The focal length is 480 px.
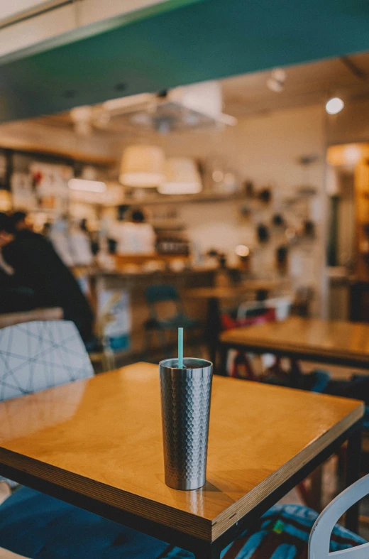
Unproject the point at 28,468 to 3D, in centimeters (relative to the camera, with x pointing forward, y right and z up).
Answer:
(95, -31, -38)

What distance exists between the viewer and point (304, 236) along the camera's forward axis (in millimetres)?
7156

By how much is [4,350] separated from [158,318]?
482cm

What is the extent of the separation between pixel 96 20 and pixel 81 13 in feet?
0.35

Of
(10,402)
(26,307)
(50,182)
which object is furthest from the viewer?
(50,182)

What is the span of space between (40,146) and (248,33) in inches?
237

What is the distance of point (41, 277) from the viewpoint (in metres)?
3.23

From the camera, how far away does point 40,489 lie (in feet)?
3.09

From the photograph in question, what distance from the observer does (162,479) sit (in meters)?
0.83

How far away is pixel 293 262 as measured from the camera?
7191mm

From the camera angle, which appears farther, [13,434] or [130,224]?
[130,224]

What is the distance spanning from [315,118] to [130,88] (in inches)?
168

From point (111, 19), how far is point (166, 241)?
6.32m

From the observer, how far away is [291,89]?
6.67 metres

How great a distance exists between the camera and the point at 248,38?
259 cm

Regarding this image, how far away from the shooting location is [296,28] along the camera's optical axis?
2.43 m

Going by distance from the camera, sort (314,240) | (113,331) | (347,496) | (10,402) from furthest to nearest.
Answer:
1. (314,240)
2. (113,331)
3. (10,402)
4. (347,496)

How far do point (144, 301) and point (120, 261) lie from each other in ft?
3.63

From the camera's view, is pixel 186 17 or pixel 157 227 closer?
pixel 186 17

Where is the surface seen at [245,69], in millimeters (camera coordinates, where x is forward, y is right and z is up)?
(3133, 405, 1381)

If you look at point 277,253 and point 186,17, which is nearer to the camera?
point 186,17

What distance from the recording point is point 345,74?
6.20 meters

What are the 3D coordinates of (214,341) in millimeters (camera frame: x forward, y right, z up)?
(3588, 228, -466)
